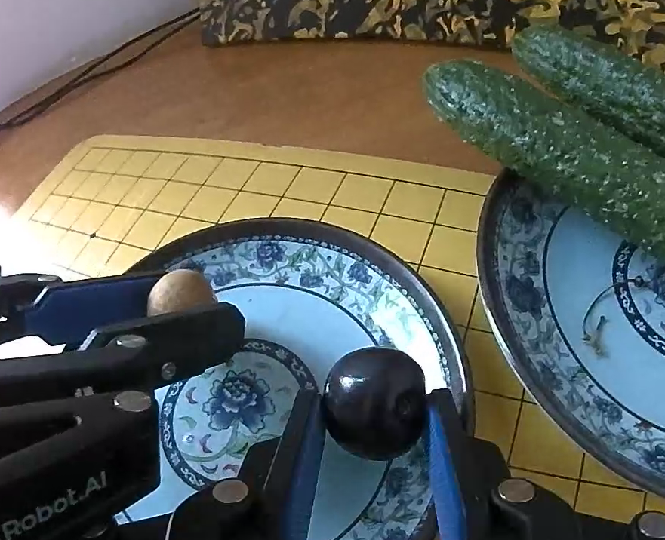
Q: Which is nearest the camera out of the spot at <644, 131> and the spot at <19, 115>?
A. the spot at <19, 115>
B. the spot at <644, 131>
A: B. the spot at <644, 131>
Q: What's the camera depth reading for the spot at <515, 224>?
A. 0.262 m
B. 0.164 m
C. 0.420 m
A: B. 0.164 m
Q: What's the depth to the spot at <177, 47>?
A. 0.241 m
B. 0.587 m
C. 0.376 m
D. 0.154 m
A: C. 0.376 m
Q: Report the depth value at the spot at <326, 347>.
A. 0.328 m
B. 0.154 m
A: B. 0.154 m
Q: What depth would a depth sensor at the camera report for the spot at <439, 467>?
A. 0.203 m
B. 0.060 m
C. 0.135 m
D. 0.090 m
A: D. 0.090 m
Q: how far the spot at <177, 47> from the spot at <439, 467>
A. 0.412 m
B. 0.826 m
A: A. 0.412 m
